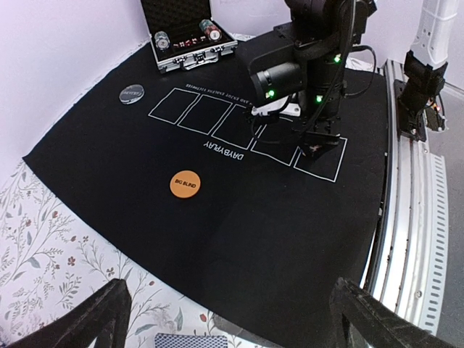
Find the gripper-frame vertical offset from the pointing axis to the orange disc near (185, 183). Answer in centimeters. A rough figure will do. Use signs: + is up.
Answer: -9
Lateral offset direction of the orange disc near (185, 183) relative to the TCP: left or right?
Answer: left
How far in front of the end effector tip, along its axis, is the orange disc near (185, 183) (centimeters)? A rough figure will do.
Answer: 28
